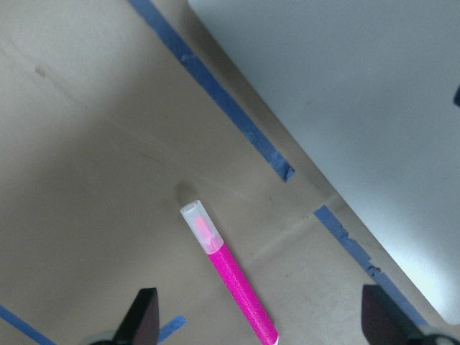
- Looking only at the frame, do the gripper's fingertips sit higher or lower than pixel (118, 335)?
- higher
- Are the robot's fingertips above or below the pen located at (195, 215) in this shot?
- below
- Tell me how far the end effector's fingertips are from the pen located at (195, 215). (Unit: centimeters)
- 8.4 cm
